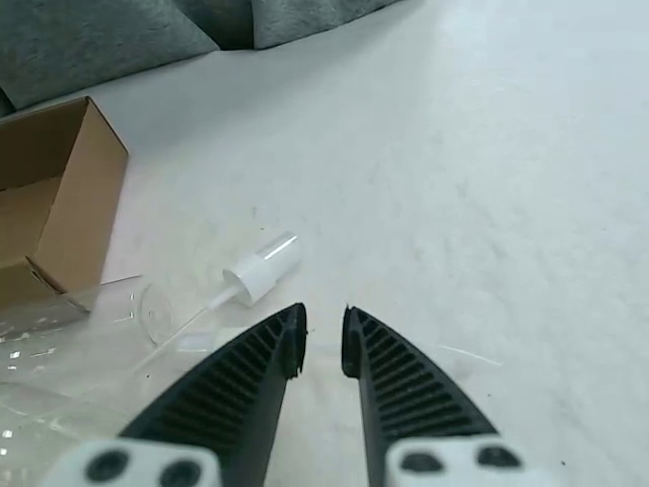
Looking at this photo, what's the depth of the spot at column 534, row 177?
about 10.3 in

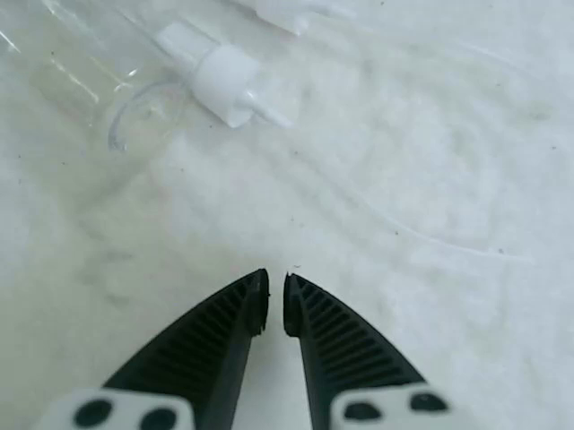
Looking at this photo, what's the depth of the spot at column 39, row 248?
about 5.7 in

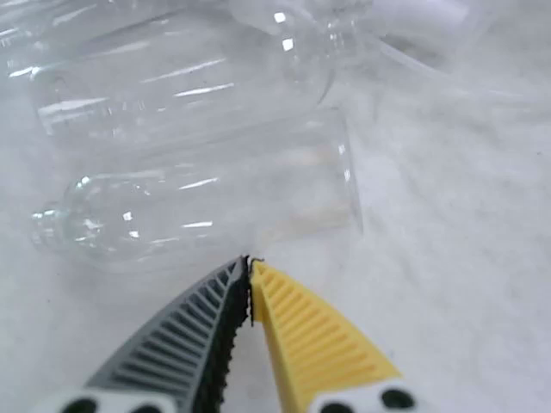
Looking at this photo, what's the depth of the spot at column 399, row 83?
about 5.6 in

